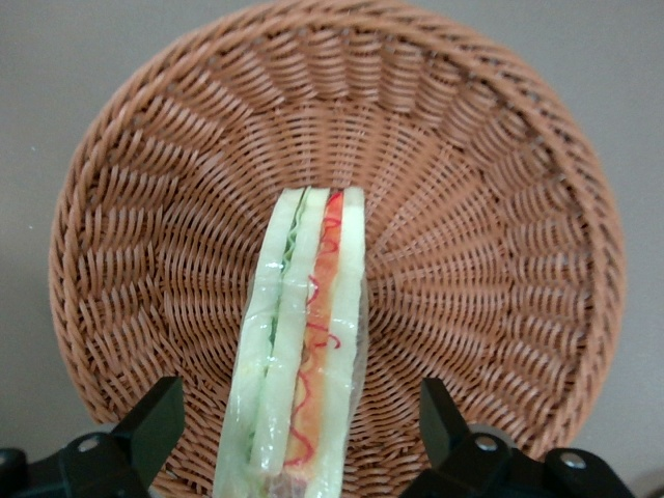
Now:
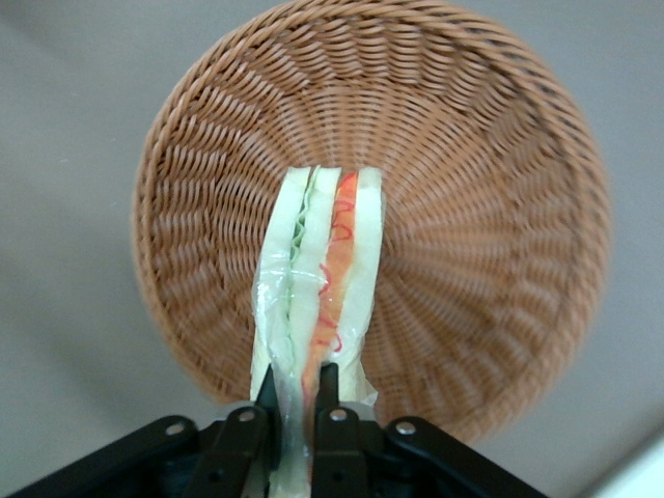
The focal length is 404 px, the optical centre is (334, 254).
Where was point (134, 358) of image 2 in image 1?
[46, 419]
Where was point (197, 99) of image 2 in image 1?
[144, 110]
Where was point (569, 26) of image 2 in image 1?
[571, 65]
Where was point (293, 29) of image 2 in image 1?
[270, 37]
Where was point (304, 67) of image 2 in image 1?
[280, 83]
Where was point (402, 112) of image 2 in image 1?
[391, 144]
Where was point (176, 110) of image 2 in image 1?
[116, 123]
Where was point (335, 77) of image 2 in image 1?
[316, 97]
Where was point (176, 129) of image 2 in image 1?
[115, 145]
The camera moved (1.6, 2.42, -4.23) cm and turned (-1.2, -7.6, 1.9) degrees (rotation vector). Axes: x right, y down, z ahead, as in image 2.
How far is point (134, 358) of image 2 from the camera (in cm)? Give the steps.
Same point in image 1: (46, 419)
Lens distortion: small
Without the rotation = (46, 419) rotated by (1.2, 7.6, -1.9) degrees = (127, 405)
Disparity in y = 405 − 358 = 47 px
Pixels from centre = 405 − 254 = 151 px
Depth = (focal length × move down − pixels from centre × move ahead) / disparity = (404 × 2.42 − 151 × (-4.23)) / 47 = (977.68 − (-638.73)) / 47 = 1616.41 / 47 = 34.4 cm
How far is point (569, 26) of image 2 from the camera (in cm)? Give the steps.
Same point in image 1: (571, 65)
Lens distortion: small
Without the rotation = (571, 65) rotated by (1.2, 7.6, -1.9) degrees = (645, 27)
Disparity in x = 645 − 569 = 76 px
Pixels from centre = 645 − 334 = 311 px
Depth = (focal length × move right − pixels from centre × move ahead) / disparity = (404 × 1.6 − 311 × (-4.23)) / 76 = (646.4 − (-1315.53)) / 76 = 1961.93 / 76 = 25.8 cm
